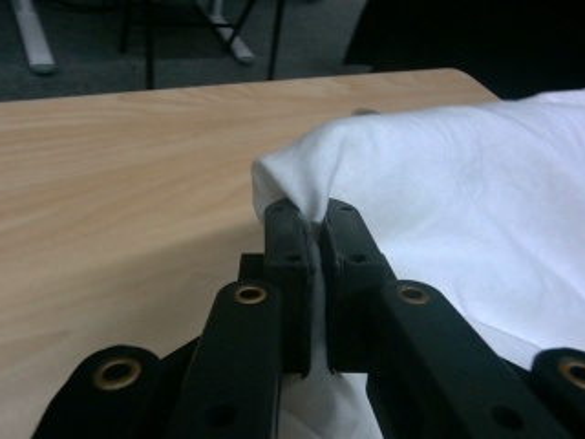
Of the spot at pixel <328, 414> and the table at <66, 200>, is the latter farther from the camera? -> yes
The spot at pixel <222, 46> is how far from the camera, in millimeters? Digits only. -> 1710
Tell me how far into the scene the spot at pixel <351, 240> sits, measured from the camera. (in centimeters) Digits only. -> 8.9
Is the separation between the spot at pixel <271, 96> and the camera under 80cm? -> yes
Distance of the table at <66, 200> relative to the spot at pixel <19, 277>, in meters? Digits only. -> 0.061
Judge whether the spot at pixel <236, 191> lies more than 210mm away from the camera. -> yes
